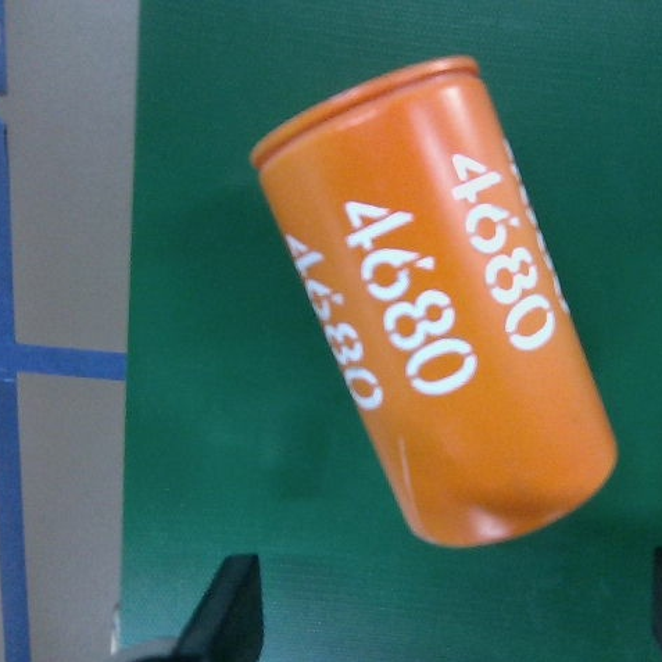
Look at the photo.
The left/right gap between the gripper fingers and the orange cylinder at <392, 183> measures 14 millimetres left.
